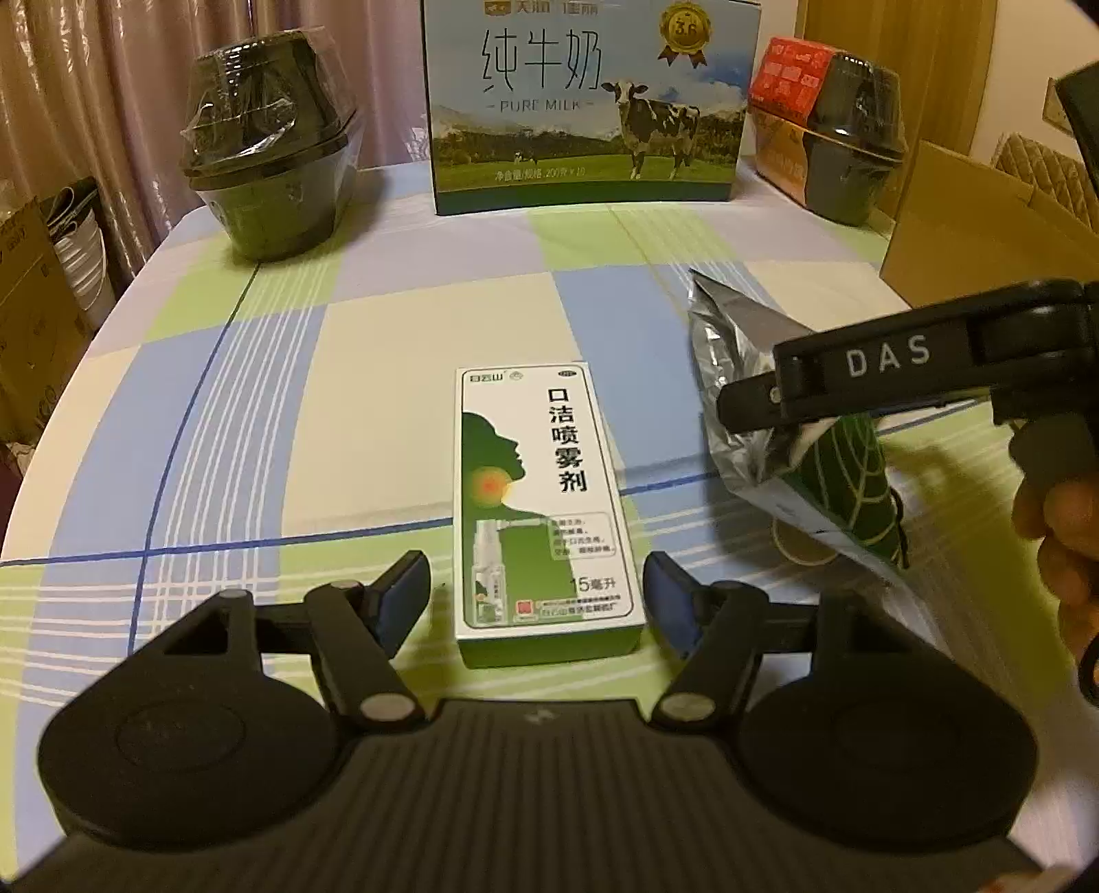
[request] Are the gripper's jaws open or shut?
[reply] Open
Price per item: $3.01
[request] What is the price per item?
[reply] The price per item is $3.01.
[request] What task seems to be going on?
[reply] A gripper seems to be about to pick up the small white and green box on the table.
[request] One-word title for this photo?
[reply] Gripping
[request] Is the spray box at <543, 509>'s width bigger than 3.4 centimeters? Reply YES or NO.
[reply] YES
